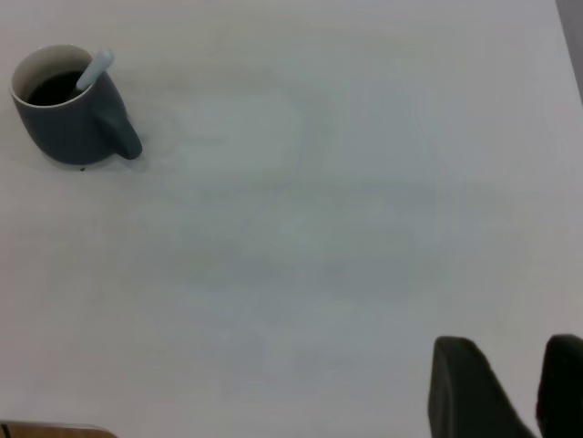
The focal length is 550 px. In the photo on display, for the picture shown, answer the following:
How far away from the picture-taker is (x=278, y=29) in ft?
2.187

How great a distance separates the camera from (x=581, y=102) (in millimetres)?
624

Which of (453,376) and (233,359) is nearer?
(453,376)

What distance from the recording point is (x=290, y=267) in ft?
1.690

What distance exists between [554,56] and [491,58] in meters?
0.076

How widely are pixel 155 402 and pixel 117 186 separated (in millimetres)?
218

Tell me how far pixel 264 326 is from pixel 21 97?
0.997 ft

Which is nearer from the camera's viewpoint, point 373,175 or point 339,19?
point 373,175

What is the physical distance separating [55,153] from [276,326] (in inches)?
10.76

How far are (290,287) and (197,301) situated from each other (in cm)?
8.4

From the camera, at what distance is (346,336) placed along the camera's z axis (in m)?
0.485

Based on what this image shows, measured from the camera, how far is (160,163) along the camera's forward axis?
56.9 cm

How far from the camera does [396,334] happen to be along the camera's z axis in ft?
1.598

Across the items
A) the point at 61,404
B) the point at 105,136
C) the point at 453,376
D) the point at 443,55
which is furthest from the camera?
the point at 443,55

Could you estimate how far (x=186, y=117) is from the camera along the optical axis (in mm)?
599

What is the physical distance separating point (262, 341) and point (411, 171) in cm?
23.5

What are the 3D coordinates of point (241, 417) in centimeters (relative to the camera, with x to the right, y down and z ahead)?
(-3.6, 15.6, 44.9)

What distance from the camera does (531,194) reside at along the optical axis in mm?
562

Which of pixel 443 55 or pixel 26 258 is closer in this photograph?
pixel 26 258

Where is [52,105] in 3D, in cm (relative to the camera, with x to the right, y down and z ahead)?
(-22.3, -11.3, 53.3)

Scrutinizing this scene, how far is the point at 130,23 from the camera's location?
2.181 ft

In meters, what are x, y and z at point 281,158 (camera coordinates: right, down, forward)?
(-0.005, -0.068, 0.576)

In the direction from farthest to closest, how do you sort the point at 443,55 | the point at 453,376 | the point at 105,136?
the point at 443,55
the point at 105,136
the point at 453,376
